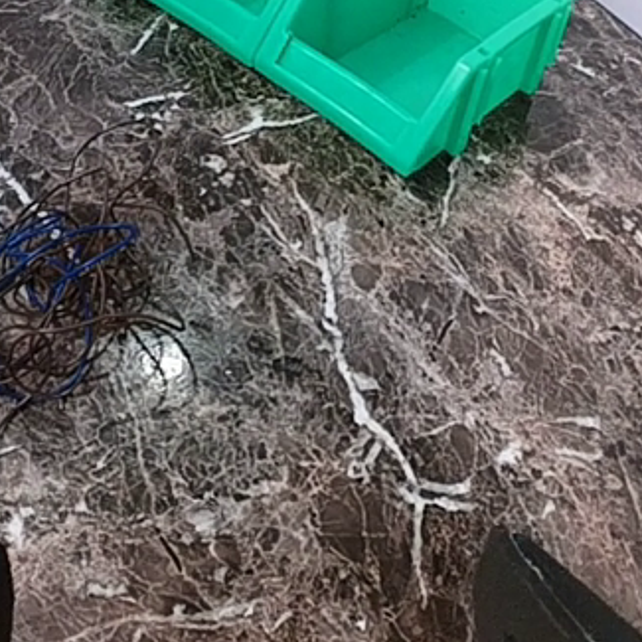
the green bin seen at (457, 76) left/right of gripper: Right.
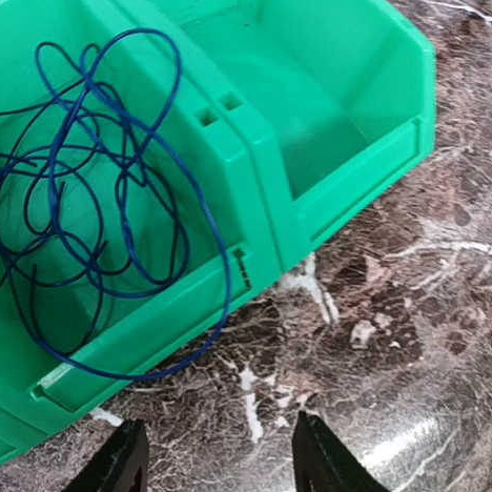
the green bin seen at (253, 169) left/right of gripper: Right.
